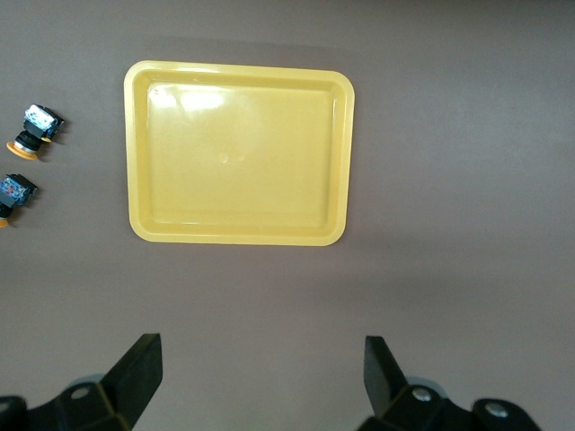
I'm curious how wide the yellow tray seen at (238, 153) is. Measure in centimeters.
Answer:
Approximately 33.4 centimetres.
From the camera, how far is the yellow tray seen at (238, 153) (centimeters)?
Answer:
Approximately 54.5 centimetres.
